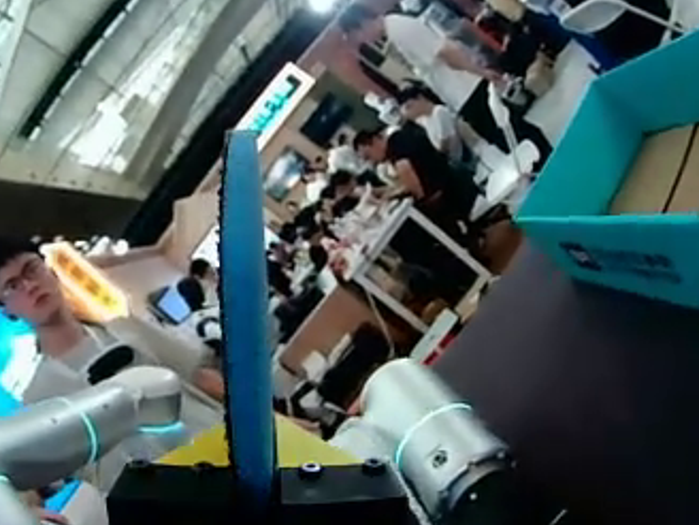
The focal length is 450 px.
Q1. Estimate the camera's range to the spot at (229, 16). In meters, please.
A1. around 5.622 meters

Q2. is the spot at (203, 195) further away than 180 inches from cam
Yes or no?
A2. yes

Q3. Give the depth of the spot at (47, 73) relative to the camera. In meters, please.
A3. around 4.137 meters

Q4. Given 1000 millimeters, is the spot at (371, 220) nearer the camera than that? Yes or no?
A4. no

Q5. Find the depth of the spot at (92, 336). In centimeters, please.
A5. around 101.2 centimeters

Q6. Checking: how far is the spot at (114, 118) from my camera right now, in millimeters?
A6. around 5526 millimeters

